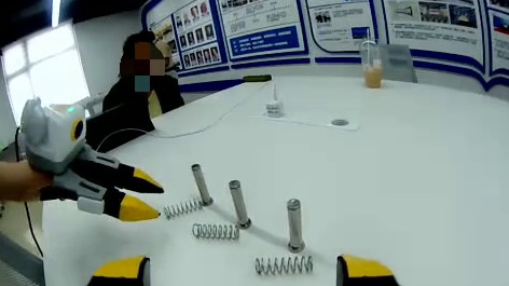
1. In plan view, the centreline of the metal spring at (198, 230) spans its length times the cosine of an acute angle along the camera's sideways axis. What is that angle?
6 deg
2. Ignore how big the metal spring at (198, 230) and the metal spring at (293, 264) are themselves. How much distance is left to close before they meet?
3.9 centimetres
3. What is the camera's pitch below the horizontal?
24 deg
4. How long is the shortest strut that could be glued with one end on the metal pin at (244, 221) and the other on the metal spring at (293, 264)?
4.9 centimetres
